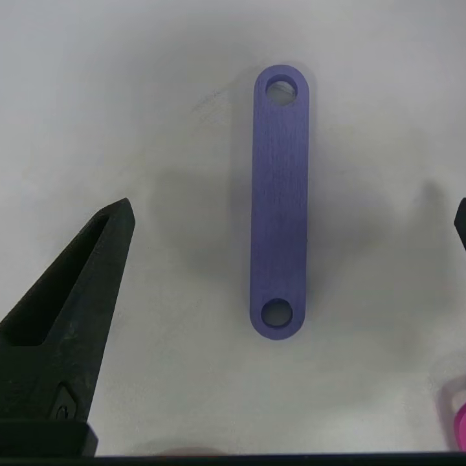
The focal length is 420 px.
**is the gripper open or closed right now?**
open

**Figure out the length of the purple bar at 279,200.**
close to 3.5 inches

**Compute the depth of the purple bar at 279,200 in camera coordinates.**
Looks like 5.2 inches.

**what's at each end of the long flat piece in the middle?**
a round hole

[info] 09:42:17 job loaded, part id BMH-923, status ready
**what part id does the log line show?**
the part id in the log is BMH-923.

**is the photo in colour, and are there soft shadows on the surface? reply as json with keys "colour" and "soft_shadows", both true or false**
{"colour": true, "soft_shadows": true}

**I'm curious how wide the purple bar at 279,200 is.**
0.7 inches wide.

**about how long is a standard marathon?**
a marathon is about 42.2 kilometres long.

